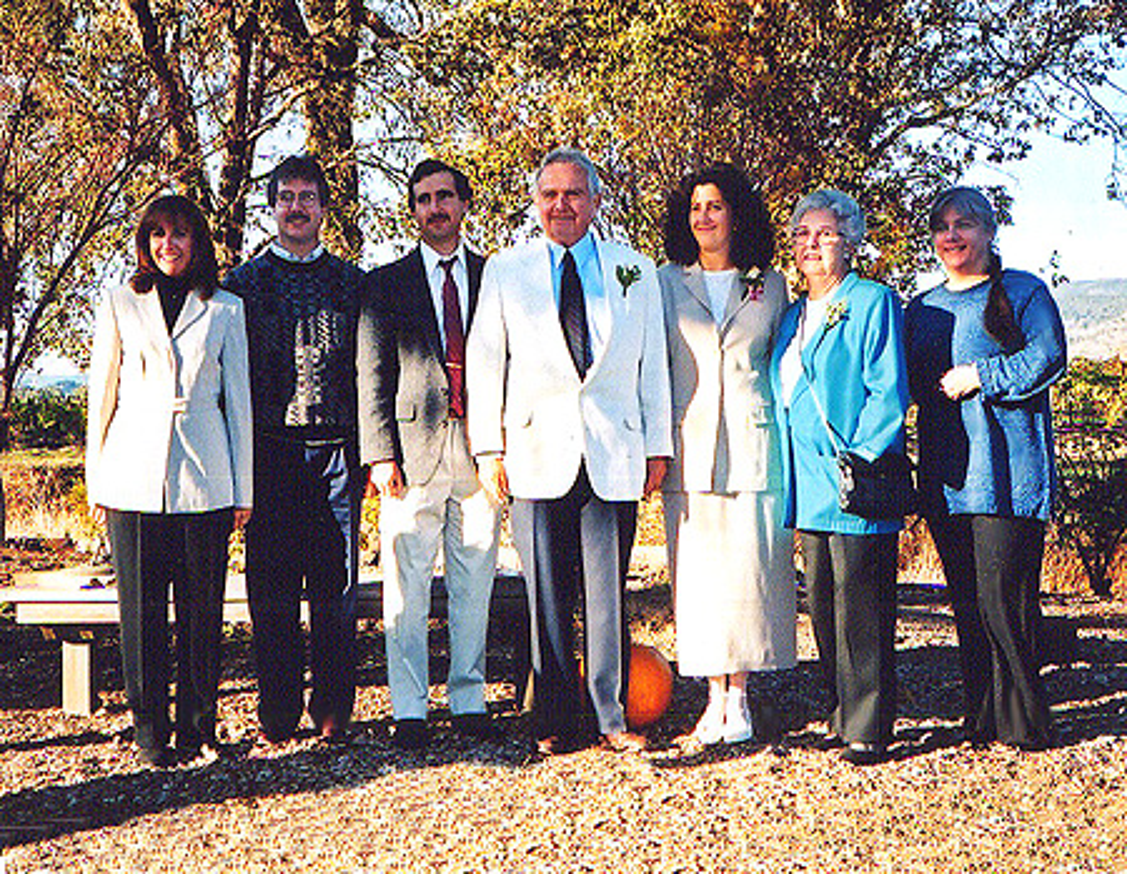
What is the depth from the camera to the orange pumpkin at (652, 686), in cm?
567.2
